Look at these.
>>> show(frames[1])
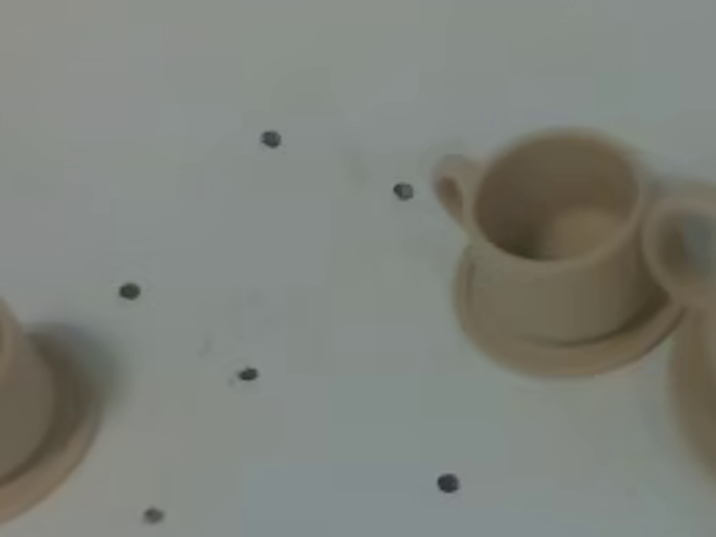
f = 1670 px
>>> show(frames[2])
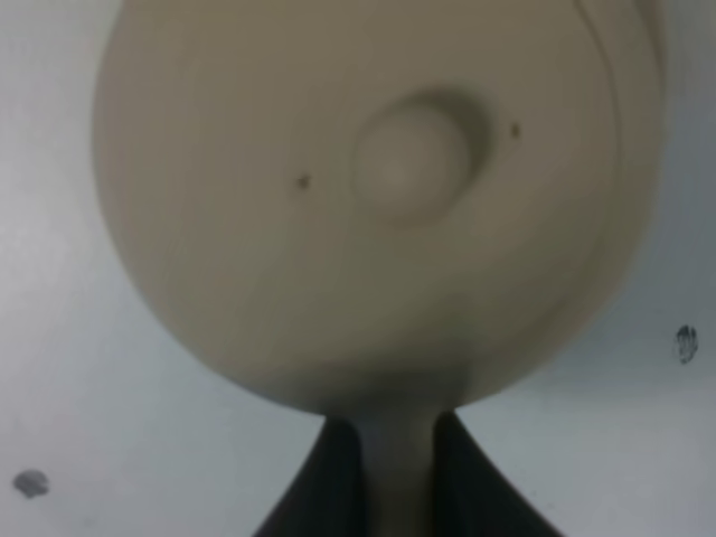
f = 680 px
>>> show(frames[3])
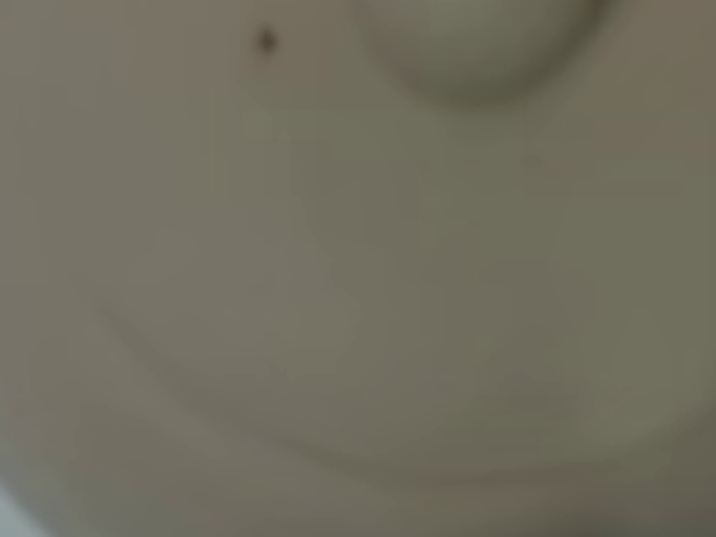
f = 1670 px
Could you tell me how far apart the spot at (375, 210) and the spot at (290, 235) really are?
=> 0.8 centimeters.
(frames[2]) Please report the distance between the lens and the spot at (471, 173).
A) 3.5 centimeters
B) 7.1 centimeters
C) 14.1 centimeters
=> C)
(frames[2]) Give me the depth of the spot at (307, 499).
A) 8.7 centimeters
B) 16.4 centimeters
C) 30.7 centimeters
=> A)
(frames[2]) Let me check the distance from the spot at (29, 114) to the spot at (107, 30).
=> 2.5 centimeters.
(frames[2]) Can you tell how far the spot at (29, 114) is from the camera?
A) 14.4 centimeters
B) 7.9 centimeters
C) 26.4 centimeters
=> A)
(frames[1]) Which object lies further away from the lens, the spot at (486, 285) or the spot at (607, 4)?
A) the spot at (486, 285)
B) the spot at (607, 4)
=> B)
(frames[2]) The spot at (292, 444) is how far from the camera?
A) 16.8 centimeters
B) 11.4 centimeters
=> A)
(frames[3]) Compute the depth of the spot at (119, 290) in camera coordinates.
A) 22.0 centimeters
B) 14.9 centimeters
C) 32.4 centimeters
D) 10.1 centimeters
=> B)
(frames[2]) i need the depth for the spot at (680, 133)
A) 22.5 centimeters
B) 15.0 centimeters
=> B)
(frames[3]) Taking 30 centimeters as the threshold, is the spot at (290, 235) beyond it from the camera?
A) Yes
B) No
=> B)
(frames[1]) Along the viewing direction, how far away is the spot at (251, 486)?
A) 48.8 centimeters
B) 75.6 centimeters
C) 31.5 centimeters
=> A)
